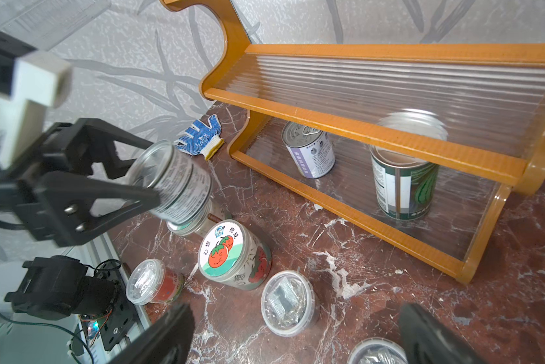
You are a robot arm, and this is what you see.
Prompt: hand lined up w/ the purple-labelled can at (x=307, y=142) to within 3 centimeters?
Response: Yep

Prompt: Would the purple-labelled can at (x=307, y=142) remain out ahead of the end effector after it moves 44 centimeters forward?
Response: Nope

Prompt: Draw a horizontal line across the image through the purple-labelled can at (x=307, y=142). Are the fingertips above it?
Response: Nope

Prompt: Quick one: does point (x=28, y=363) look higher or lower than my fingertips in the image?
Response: Lower

